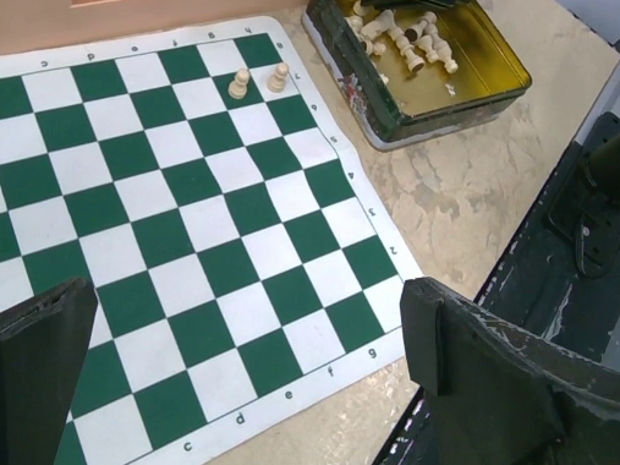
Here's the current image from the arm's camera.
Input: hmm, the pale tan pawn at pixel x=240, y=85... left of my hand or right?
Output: Left.
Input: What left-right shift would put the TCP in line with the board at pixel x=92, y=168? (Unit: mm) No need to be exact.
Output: Left: 133 millimetres.
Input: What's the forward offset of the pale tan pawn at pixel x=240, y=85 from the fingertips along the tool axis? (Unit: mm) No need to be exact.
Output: ~299 millimetres.
